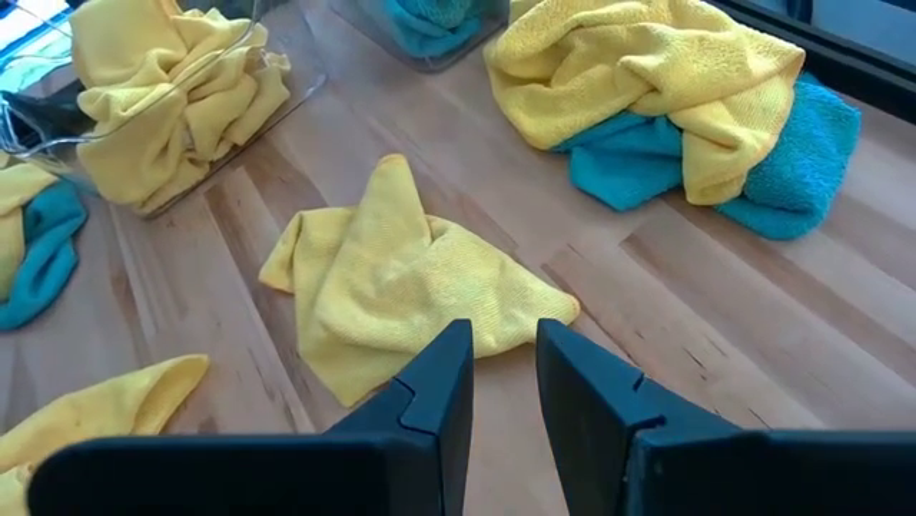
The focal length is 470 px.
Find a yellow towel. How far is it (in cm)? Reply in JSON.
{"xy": [590, 58], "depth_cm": 33.0}
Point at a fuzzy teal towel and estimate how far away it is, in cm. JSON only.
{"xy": [624, 152], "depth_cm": 31.1}
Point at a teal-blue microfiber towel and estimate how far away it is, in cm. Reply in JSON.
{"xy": [55, 212], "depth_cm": 43.5}
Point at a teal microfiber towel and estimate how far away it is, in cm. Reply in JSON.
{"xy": [431, 26], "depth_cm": 41.1}
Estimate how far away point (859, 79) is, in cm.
29.6
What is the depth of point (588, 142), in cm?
32.0
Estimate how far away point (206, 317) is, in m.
0.356
